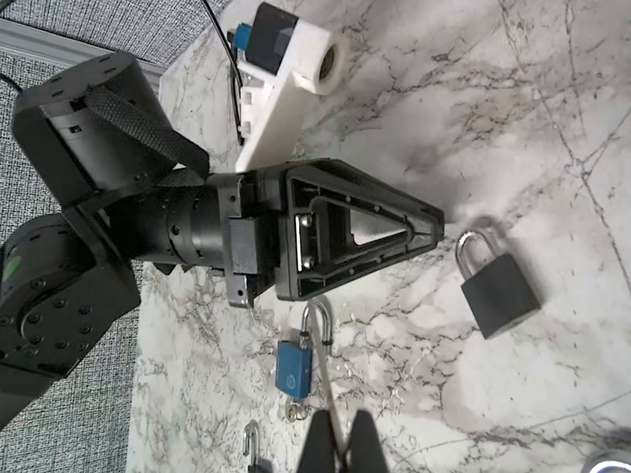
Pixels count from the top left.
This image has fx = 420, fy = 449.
Operator: Set the gripper width for the padlock seen at (498, 291): how wide is it? Use centimetres. Spell it out.
Robot: three centimetres
Operator: The padlock seen at (498, 291), length end to end? Use centimetres. Spell it out.
Robot: five centimetres
Operator: For this image, determine the depth of the padlock seen at (498, 291). Use centimetres. Spell it out.
Robot: twenty centimetres
